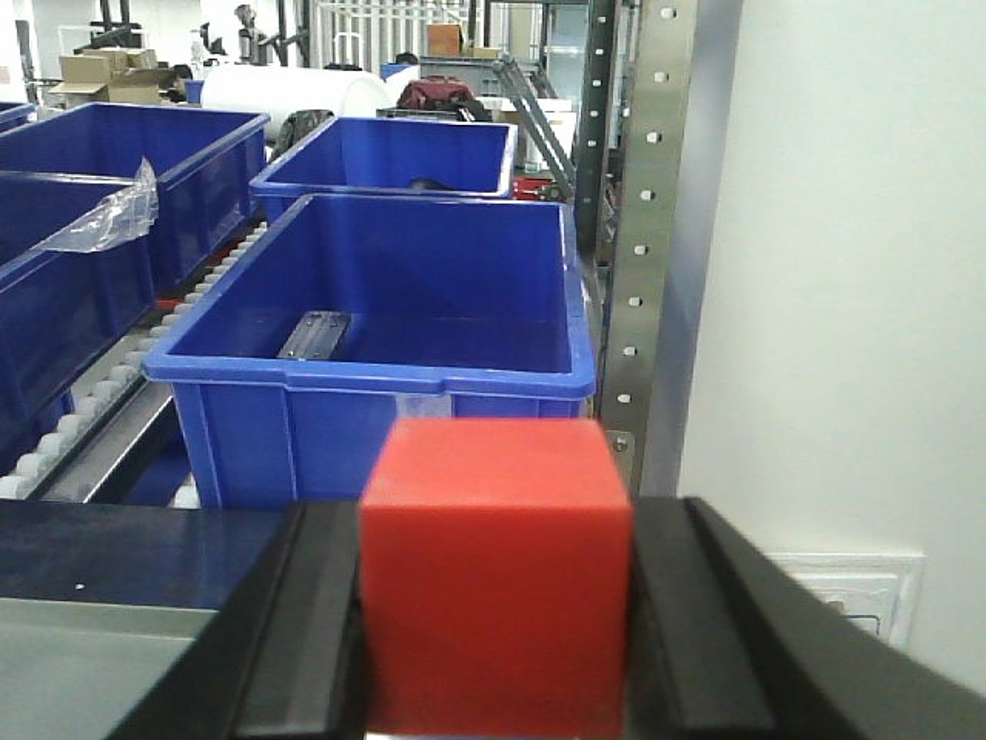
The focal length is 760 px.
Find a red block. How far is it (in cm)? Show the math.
Pixel: (496, 557)
Edge pixels: (361, 578), (629, 578)
Size in the image = 629 − 361 = 268 px
Real size ≈ 3.1 cm
Depth = focal length × real size ÷ size in the image = 760 × 3.1 ÷ 268 = 8.8 cm
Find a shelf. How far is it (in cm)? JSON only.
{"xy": [655, 232], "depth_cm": 68.1}
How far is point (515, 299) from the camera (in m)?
1.021
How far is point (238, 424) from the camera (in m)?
0.608
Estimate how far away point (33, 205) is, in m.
1.025
